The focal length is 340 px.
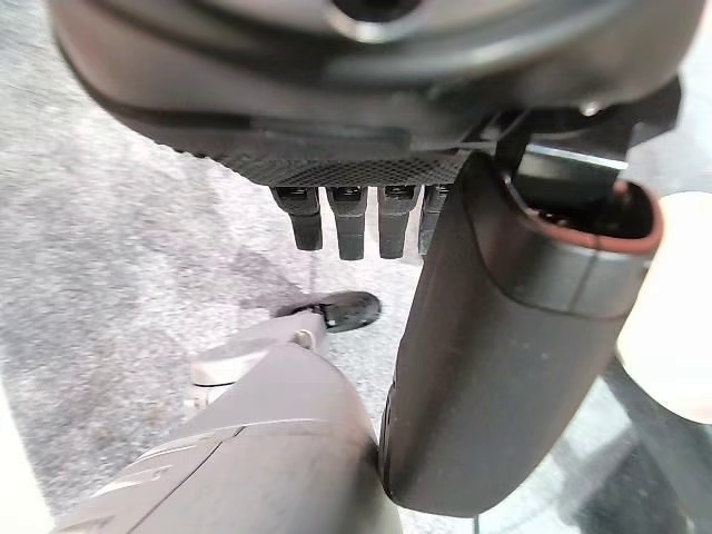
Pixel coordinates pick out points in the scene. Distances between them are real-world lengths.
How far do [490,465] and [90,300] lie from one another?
0.674 metres

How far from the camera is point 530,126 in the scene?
5.2 centimetres

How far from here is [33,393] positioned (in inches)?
20.68

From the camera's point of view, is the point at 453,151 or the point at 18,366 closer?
the point at 453,151

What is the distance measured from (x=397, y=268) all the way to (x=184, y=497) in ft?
1.736

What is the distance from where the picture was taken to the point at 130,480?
13.1cm

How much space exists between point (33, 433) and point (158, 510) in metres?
0.641

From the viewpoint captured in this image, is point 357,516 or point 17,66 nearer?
point 357,516

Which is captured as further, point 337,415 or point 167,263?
point 167,263

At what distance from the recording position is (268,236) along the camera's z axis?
591 mm

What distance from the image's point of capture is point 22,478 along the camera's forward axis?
1.684 feet

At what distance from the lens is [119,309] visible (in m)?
0.554

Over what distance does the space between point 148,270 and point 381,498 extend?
59.0 cm

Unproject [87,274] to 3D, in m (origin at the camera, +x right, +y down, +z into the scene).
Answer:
(-0.464, -0.017, 0.552)

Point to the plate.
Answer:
(672,324)

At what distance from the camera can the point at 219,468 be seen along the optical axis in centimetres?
12.2

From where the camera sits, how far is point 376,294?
0.607 meters

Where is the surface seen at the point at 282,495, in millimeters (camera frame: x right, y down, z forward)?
(-27, 64, 104)
